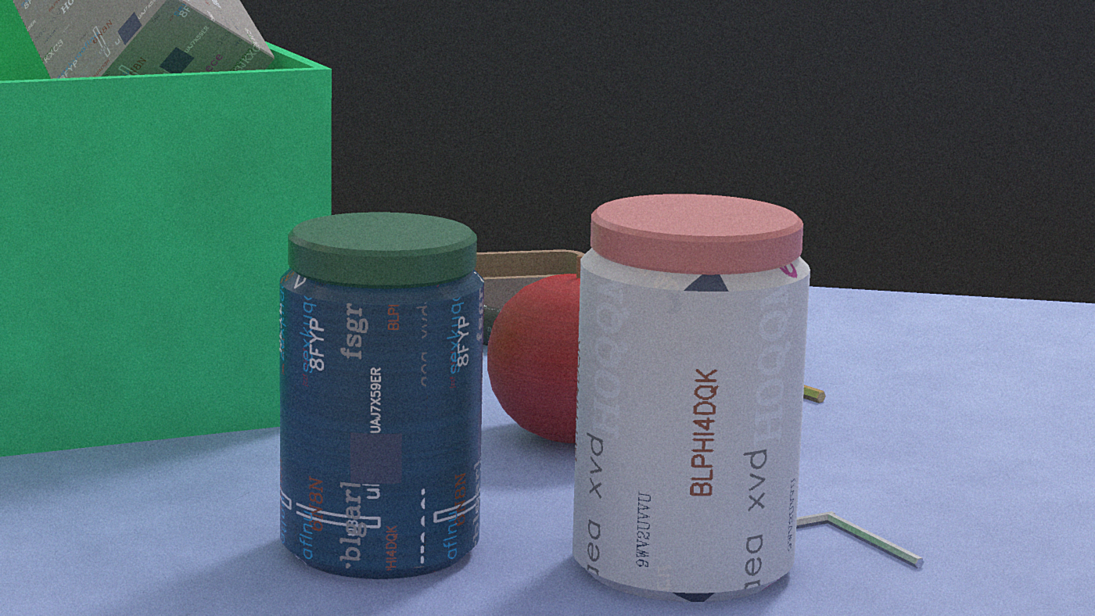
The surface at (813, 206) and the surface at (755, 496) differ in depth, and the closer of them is the surface at (755, 496).
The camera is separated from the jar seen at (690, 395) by 89.8 centimeters.
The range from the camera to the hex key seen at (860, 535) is 99.7 centimeters.
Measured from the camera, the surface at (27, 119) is 104.8 centimeters away.
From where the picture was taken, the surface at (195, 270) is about 109.8 centimeters away.
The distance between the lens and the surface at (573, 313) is 108.5 centimeters.
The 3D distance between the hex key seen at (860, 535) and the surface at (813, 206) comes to 62.2 centimeters.
